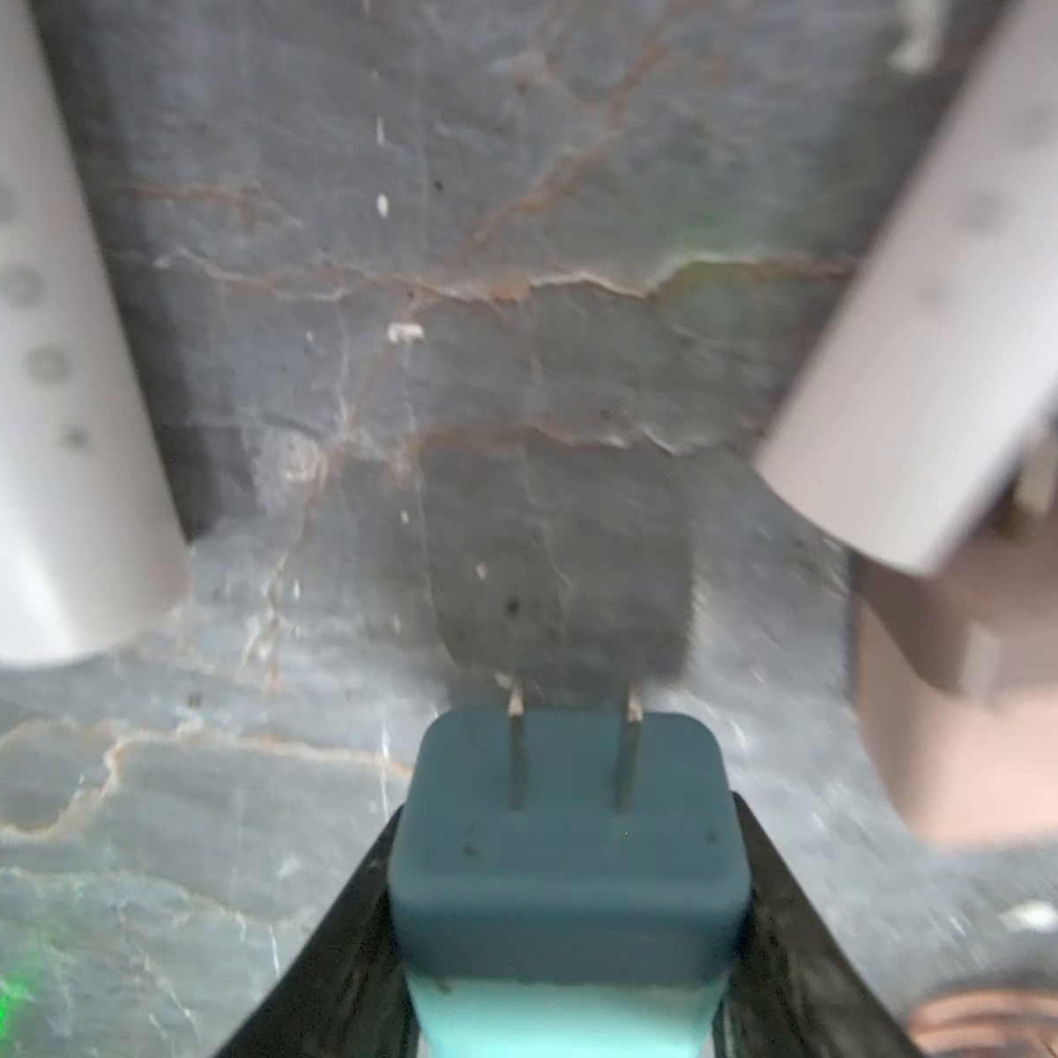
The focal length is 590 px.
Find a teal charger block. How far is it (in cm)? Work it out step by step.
Pixel: (568, 909)
Opposite edges: (388, 883), (751, 883)
Size in pixels = 751 - 388 = 363 px
Physical size ≈ 4.3 cm
Depth = focal length · physical size / size in pixels = 590 · 4.3 / 363 = 7.0 cm
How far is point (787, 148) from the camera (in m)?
0.072
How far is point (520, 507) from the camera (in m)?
0.093
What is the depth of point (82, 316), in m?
0.065
